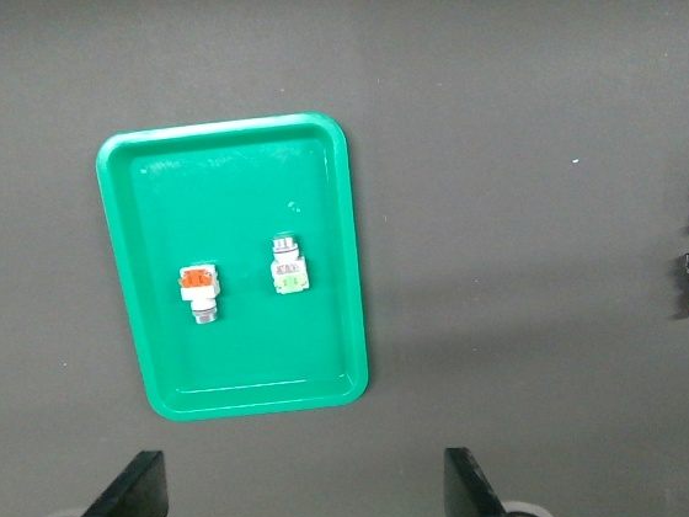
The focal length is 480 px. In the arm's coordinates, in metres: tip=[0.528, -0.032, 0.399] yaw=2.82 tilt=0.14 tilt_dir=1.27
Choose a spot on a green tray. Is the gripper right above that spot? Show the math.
Green tray: at (247, 171)
Spot straight below the gripper: (326, 276)
Offset right in the image ≈ -0.084 m
Offset up in the image ≈ 0.119 m
Image right, in the arm's axes = (cos(yaw), sin(yaw)) = (cos(2.82), sin(2.82)) = (-0.949, 0.316)
Image up, in the arm's axes = (-sin(yaw), cos(yaw)) = (-0.316, -0.949)
Move = offset right × image right + offset up × image up = -0.084 × (-0.949, 0.316) + 0.119 × (-0.316, -0.949) = (0.042, -0.139) m
Goal = tip + move = (0.528, -0.032) + (0.042, -0.139) = (0.570, -0.171) m
Length of the move = √(0.042² + (-0.139)²) = 0.145 m
Lined up (within 0.02 m)? 0.145 ≥ 0.02, so no
